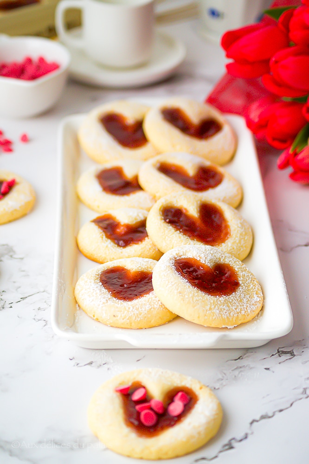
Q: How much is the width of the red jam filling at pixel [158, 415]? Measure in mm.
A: 39 mm
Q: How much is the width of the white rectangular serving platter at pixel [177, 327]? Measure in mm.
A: 145 mm
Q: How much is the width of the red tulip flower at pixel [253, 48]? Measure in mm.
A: 36 mm
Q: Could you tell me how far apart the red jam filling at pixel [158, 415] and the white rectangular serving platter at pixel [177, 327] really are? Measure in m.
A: 0.061 m
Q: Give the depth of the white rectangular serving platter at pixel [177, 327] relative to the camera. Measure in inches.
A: 16.5 in
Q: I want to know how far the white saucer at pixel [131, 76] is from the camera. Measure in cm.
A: 65.0 cm
